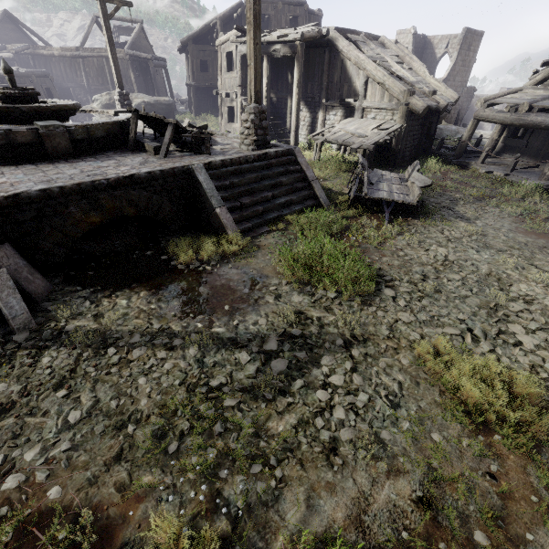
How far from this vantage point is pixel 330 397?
12.3 feet

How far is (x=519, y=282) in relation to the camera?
614cm

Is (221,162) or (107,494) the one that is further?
(221,162)

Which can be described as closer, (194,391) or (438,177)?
(194,391)

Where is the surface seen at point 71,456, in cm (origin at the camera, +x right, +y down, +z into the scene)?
(-215, 193, 308)

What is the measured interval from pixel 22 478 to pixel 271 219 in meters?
6.79

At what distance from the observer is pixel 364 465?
10.1ft

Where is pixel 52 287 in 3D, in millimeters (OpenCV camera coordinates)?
(-4195, 247, 5528)

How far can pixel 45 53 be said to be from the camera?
28487mm

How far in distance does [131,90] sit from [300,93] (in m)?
23.8

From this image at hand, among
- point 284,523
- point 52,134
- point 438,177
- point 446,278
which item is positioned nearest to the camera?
point 284,523

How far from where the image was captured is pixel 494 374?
153 inches

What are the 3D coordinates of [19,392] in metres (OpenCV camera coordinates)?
(-3.22, 1.49, 3.69)

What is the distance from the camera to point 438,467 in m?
3.08

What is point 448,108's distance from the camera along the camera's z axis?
15.2 metres

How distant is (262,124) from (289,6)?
2225cm

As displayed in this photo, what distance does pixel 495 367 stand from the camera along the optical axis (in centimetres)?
392

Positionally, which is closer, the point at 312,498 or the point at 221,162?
the point at 312,498

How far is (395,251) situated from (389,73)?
1223 centimetres

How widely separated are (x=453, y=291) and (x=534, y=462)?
10.6ft

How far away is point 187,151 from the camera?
8622 mm

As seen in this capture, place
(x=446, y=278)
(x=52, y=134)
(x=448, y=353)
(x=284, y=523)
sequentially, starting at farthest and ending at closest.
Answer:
1. (x=52, y=134)
2. (x=446, y=278)
3. (x=448, y=353)
4. (x=284, y=523)

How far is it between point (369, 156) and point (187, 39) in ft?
78.5
